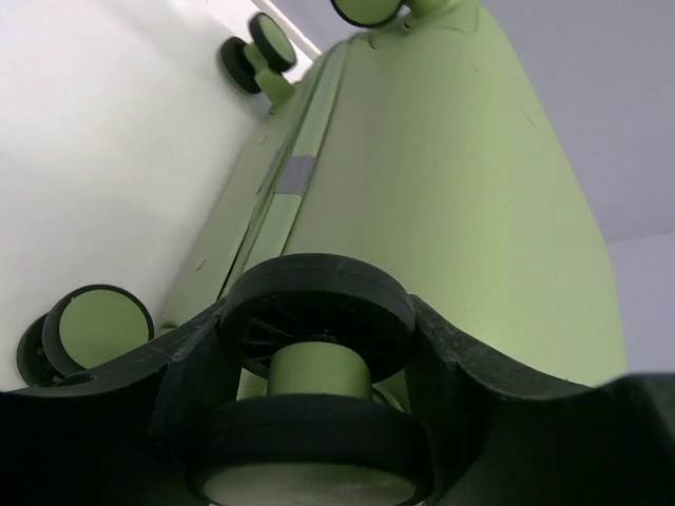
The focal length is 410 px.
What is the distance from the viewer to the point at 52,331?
20.5 centimetres

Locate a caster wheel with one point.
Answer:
(315, 316)

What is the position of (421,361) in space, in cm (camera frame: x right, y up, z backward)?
(2.3, -2.9, -11.9)

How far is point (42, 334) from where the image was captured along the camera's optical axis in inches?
8.16

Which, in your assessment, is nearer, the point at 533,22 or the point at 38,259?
the point at 38,259

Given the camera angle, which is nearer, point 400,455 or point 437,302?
point 400,455

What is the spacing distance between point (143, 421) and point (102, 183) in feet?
0.847

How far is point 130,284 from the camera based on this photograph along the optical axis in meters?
0.284

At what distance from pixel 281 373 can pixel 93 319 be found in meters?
0.161

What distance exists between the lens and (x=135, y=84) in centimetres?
31.5

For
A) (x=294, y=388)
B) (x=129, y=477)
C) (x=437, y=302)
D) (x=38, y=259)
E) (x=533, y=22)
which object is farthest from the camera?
(x=533, y=22)

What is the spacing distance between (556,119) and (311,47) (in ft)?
1.155

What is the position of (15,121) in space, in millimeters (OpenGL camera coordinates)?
(-199, 84, -250)

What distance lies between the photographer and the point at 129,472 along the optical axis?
7.0 centimetres

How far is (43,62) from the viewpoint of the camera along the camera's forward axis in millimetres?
269

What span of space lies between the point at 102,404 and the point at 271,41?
1.251 feet

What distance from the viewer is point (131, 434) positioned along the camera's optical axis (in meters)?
0.070

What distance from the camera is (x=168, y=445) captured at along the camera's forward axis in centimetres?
8.5
